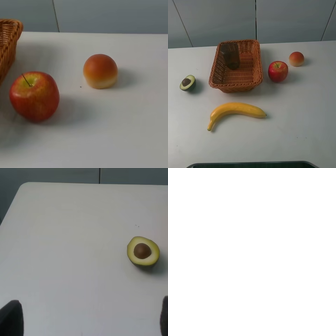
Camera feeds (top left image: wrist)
Operator: the small round orange bun seen at (x=101, y=71) how wide
(Unit: centimetres) A rough figure will do. Return JSON.
Robot: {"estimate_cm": 7}
Operator: Is the red apple seen at (x=35, y=96) more than 6.3 centimeters wide, edge to edge? Return JSON.
Robot: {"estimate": true}
Operator: closer to camera: the red apple seen at (x=35, y=96) or the small round orange bun seen at (x=101, y=71)? Return JSON.
Robot: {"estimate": "red apple"}
